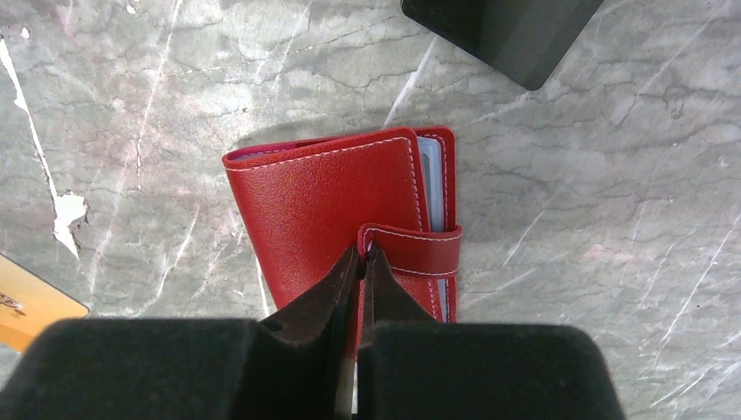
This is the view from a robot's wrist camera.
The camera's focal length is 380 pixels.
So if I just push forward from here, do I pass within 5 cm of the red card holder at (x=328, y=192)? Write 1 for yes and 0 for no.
1
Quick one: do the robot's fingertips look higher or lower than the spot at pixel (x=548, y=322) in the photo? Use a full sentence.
In the photo, the robot's fingertips appear higher than the spot at pixel (x=548, y=322).
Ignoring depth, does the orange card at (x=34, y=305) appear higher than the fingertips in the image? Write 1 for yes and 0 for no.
0.
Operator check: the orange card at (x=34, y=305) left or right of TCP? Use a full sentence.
The lateral correction needed for the orange card at (x=34, y=305) is to the left.
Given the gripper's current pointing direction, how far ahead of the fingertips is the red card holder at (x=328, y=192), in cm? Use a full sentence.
The forward offset of the red card holder at (x=328, y=192) from the gripper's fingertips along the approach axis is 1.0 cm.
